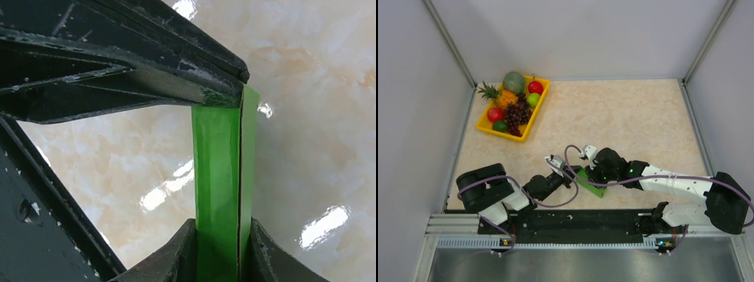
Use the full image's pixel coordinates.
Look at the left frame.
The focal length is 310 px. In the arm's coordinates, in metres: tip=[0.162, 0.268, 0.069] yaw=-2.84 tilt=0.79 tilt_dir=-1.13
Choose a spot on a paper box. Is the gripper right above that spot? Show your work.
Paper box: at (220, 172)
Where the gripper would land: (224, 225)
Gap right in the image ≈ 0.002 m
Gap up in the image ≈ 0.027 m
Image right, in the arm's axes = (cos(yaw), sin(yaw)) = (cos(-2.84), sin(-2.84)) = (-0.955, -0.297)
Image up, in the arm's axes = (-sin(yaw), cos(yaw)) = (0.297, -0.955)
Move = gap right × image right + gap up × image up = 0.002 × (-0.955, -0.297) + 0.027 × (0.297, -0.955) = (0.006, -0.026) m
Target = tip + move = (0.162, 0.268) + (0.006, -0.026) = (0.168, 0.242) m
Distance to move = √(0.006² + (-0.026)²) = 0.027 m
Lined up (within 0.02 m)? 0.027 ≥ 0.02, so no
